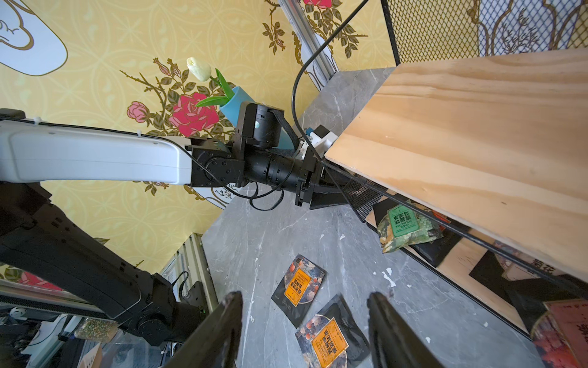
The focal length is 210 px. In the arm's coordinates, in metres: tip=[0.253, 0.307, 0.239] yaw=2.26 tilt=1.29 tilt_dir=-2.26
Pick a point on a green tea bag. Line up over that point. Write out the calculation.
Green tea bag: at (405, 228)
Where the gripper would land: (414, 361)
Error right in the picture ~ 0.043 m (measured parallel to the ground, though from here the point appears left of the landing spot)
Error up in the picture ~ 0.133 m
Picture right, in the arm's axes = (cos(yaw), sin(yaw)) = (cos(2.26), sin(2.26)) = (-0.636, 0.772)
Picture up, in the arm's axes = (-sin(yaw), cos(yaw)) = (-0.772, -0.636)
Move = error right * picture right + error up * picture up = 0.043 * (-0.636, 0.772) + 0.133 * (-0.772, -0.636) = (-0.130, -0.051) m
Goal = tip + move = (0.253, 0.307) + (-0.130, -0.051) = (0.123, 0.256) m
Distance to move = sqrt((-0.130)**2 + (-0.051)**2) = 0.140 m
Already lined up (within 0.02 m)? 0.140 >= 0.02, so no
